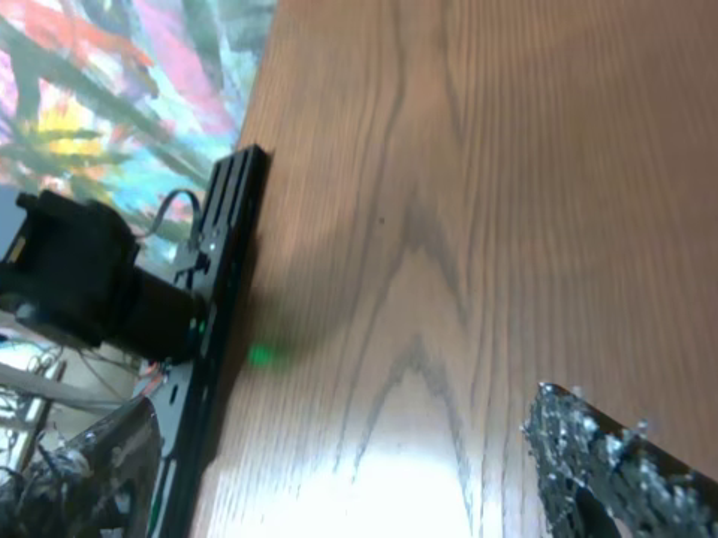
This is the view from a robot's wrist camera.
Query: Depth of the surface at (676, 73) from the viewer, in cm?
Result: About 28.9 cm
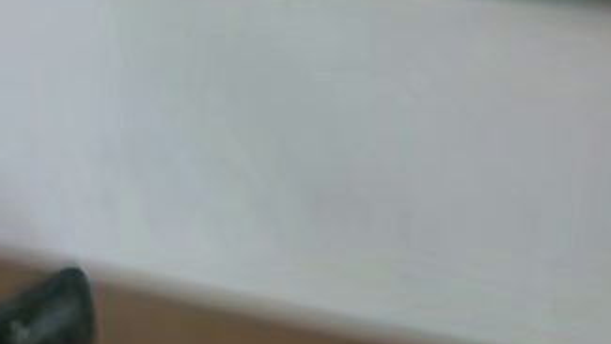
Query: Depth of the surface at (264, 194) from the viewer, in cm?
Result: About 68.5 cm
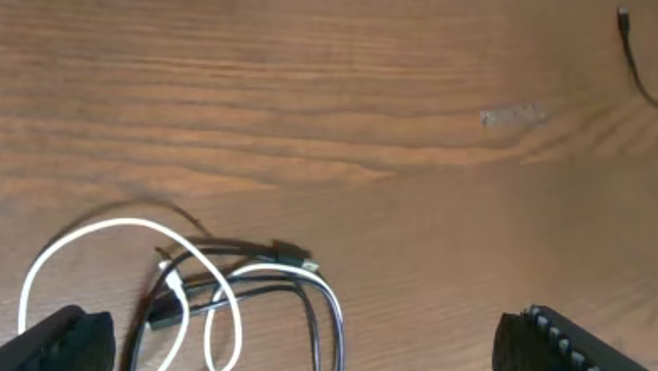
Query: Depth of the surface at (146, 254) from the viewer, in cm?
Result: About 34.2 cm
